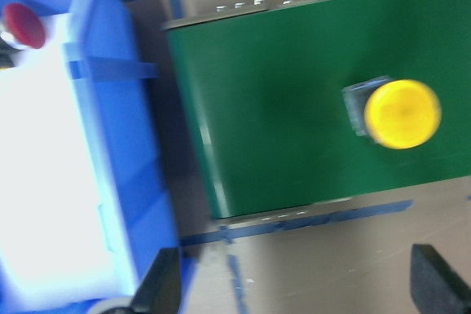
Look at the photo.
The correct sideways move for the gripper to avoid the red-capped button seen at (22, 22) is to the right.
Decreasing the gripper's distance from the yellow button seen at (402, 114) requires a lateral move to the right.
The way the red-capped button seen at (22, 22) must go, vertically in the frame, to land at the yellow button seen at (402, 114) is down.
